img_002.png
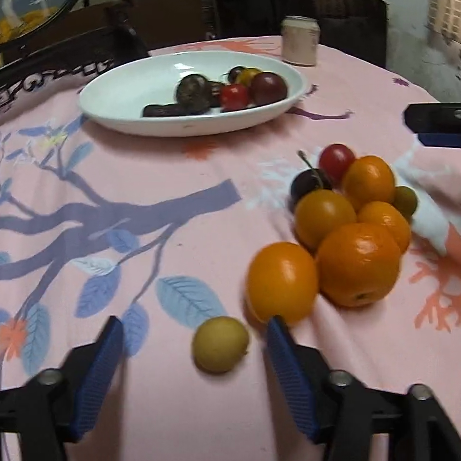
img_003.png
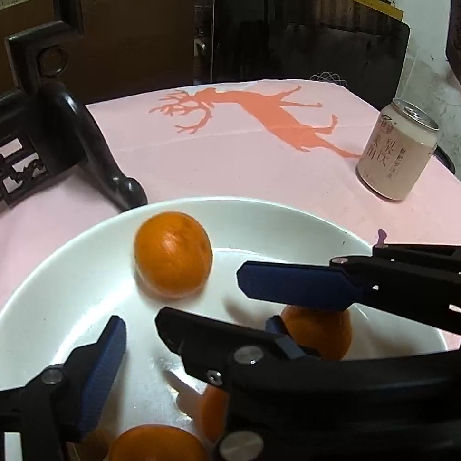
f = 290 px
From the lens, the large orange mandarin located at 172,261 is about 13.7 centimetres away.
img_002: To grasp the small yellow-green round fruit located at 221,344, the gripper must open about 2.5 centimetres.
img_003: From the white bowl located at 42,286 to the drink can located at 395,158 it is 29.1 centimetres.
